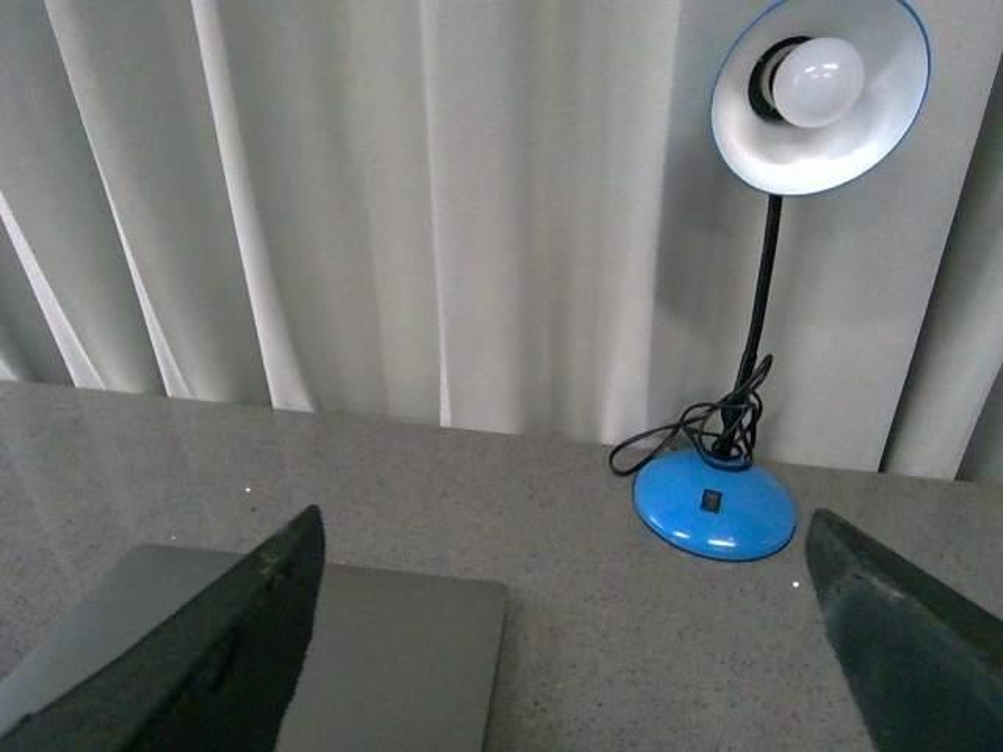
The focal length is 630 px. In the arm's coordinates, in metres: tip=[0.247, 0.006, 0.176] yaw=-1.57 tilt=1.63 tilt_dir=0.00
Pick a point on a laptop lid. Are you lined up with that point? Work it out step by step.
Laptop lid: pixel (400, 660)
Where the gripper would land if lowered vertically: below the image
Offset right in the image: about -0.080 m
Offset up in the image: about 0.205 m
Image right, in the arm's axes = (cos(yaw), sin(yaw)) = (cos(-1.57), sin(-1.57)) = (0.001, -1.000)
Image up, in the arm's axes = (-sin(yaw), cos(yaw)) = (1.000, 0.001)
Move = offset right * image right + offset up * image up = -0.080 * (0.001, -1.000) + 0.205 * (1.000, 0.001) = (0.205, 0.080) m
Target = tip + move = (0.247, 0.006) + (0.205, 0.080) = (0.452, 0.086) m
Length of the move = sqrt(0.205^2 + 0.080^2) = 0.220 m
Lined up (within 0.02 m)? 0.220 >= 0.02, so no
